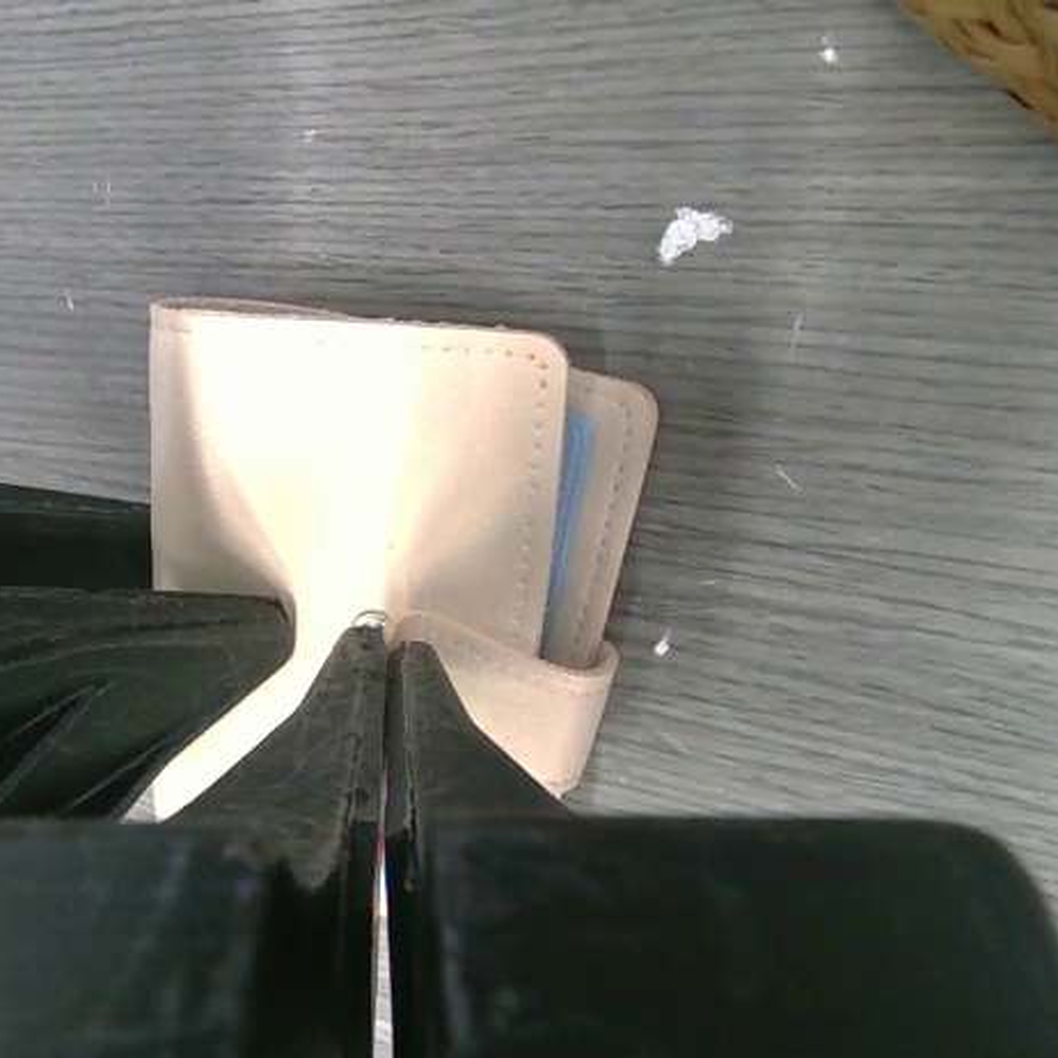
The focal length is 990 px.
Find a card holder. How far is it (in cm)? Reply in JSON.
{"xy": [399, 468], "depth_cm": 14.6}
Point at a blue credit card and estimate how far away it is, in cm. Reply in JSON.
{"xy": [582, 433], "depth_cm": 14.8}
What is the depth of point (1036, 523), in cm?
13.2
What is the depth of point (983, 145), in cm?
12.2
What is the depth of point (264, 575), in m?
0.163
